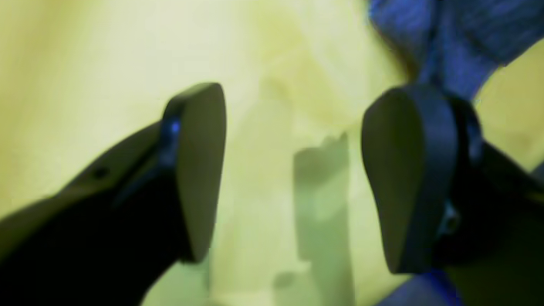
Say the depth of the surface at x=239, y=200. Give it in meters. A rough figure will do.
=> ~0.16 m
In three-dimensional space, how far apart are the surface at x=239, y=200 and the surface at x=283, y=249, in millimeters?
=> ~27 mm
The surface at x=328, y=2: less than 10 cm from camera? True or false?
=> false
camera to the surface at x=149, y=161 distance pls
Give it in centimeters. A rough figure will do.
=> ~8 cm
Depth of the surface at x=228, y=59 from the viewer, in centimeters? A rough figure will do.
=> ~15 cm
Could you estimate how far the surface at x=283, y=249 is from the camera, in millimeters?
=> ~164 mm
